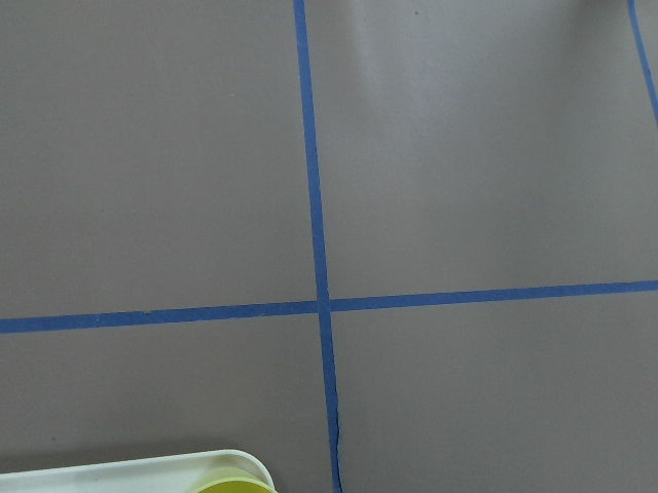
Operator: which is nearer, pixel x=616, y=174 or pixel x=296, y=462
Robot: pixel x=296, y=462
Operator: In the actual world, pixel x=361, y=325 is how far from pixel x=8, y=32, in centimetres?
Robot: 36.3
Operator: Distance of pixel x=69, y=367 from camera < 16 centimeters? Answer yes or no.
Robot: no
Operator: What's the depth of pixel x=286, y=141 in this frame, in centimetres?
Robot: 40.9
